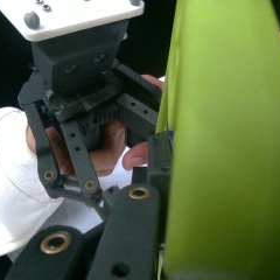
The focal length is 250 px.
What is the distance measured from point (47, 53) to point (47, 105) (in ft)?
0.106

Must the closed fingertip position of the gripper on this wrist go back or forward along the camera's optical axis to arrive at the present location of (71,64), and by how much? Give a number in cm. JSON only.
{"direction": "forward", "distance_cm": 4.0}

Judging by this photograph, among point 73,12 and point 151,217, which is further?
point 73,12

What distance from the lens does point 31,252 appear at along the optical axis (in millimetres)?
57

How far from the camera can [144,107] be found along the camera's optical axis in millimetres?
162

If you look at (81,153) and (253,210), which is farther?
(81,153)

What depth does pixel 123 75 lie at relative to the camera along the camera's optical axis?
0.566ft

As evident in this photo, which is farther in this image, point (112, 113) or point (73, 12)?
point (112, 113)

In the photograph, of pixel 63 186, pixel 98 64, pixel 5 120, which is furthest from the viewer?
pixel 5 120

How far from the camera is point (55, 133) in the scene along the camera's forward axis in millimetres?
158

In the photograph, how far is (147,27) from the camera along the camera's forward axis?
38.23 inches

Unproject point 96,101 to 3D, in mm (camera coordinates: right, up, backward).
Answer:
(-29, 25, -170)

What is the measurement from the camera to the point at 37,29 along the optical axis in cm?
12.7

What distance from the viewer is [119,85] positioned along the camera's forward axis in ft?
0.556

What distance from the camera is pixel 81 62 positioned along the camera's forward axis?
0.156 m

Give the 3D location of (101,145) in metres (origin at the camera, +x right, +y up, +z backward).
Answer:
(-0.028, -0.004, -0.190)

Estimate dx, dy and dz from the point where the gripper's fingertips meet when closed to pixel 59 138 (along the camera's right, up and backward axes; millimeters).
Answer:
(-62, 7, -46)

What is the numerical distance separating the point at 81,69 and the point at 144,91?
0.139 ft

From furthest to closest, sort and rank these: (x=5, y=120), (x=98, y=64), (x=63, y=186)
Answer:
1. (x=5, y=120)
2. (x=98, y=64)
3. (x=63, y=186)

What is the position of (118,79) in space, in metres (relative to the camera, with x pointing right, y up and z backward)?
(-0.014, 0.040, -0.170)

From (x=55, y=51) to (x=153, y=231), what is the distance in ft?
0.398

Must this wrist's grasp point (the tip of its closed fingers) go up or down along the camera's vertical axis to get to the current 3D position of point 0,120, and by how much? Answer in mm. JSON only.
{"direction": "up", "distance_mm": 22}

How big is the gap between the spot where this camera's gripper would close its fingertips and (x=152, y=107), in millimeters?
65

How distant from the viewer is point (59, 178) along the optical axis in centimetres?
13.4

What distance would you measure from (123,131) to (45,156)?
6.5cm

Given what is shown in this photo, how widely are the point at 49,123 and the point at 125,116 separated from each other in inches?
1.87

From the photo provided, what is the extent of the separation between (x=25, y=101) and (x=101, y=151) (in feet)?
0.202
